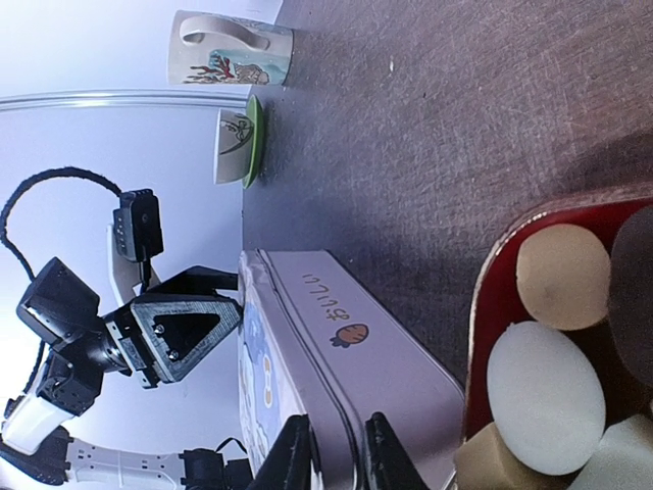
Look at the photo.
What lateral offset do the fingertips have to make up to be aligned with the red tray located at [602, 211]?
Right: 0.050 m
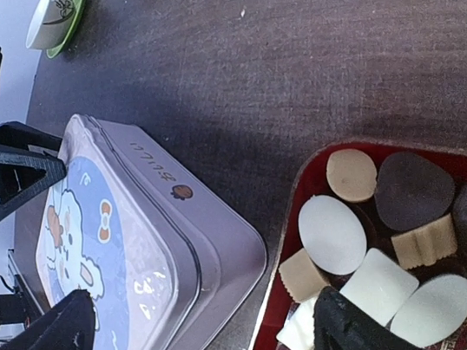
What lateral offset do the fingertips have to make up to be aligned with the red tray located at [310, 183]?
Right: 0.051 m
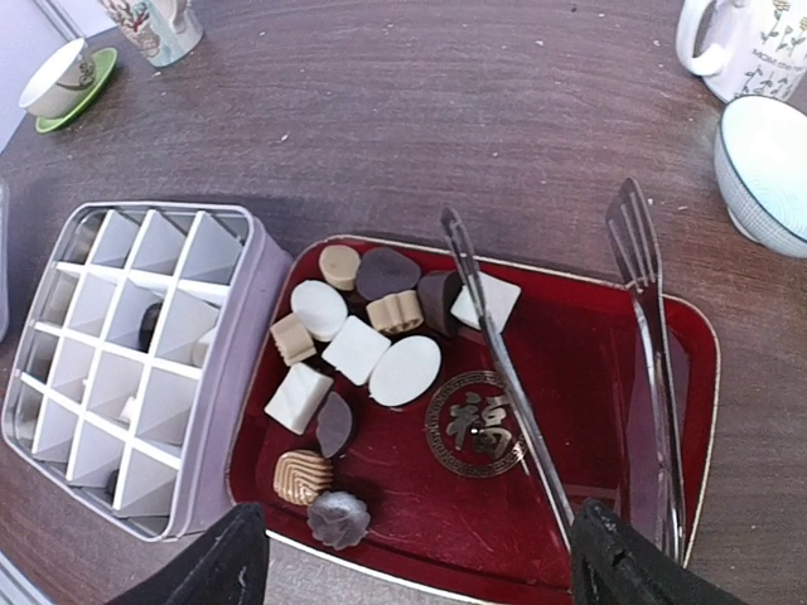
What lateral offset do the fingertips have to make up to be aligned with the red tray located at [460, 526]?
Right: 0.023 m
